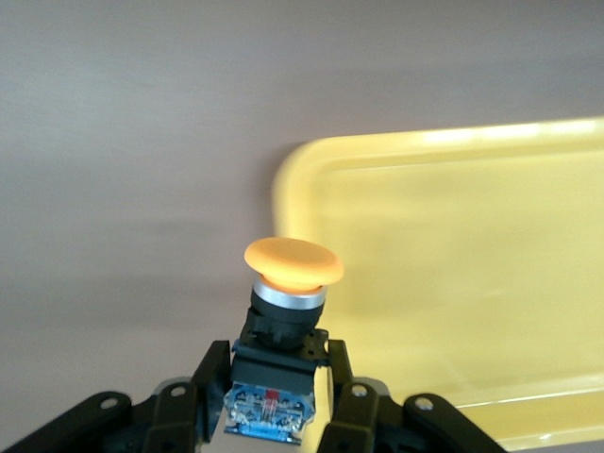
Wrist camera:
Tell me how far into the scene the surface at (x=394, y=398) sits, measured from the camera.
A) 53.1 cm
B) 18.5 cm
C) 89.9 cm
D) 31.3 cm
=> D
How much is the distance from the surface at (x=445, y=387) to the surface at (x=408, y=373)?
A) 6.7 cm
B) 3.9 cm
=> B
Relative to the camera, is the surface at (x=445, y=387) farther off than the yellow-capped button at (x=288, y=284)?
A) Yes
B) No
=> A
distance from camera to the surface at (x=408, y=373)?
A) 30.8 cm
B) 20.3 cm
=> A
